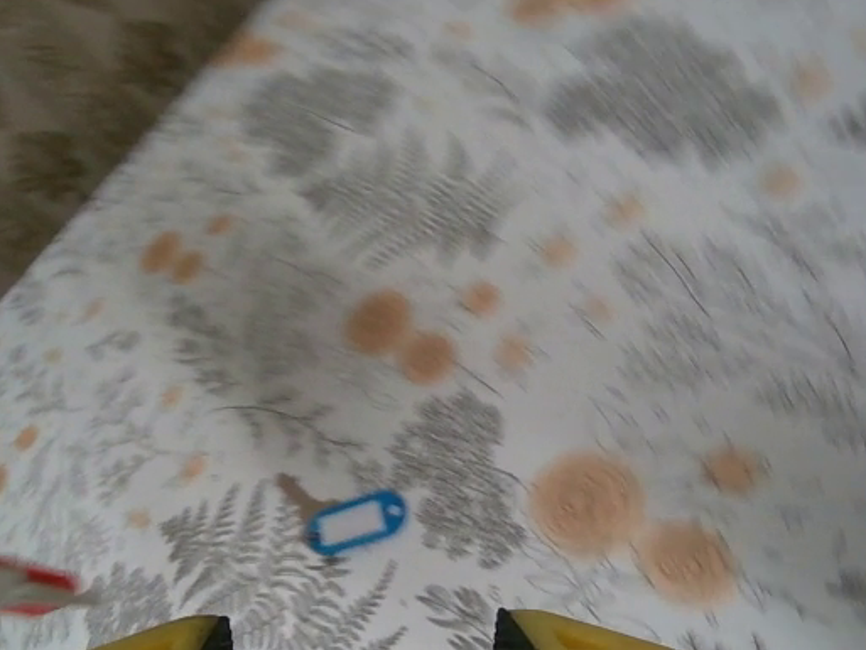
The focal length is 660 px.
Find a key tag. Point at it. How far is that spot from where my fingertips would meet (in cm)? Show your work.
Where the fingertips would meet: pixel (364, 644), depth ≈ 9.3 cm
Key tag: pixel (372, 519), depth ≈ 30.1 cm
Forward = object depth - fingertip depth = 30.1 - 9.3 = 20.8 cm
Right of the fingertips ≈ 0.6 cm
Down from the fingertips ≈ 2.2 cm
Distance = sqrt(forward^2 + right^2 + down^2) = sqrt(20.8^2 + 0.6^2 + 2.2^2) = 20.9 cm
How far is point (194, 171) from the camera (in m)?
0.518
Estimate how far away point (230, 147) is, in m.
0.509
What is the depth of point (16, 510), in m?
0.431
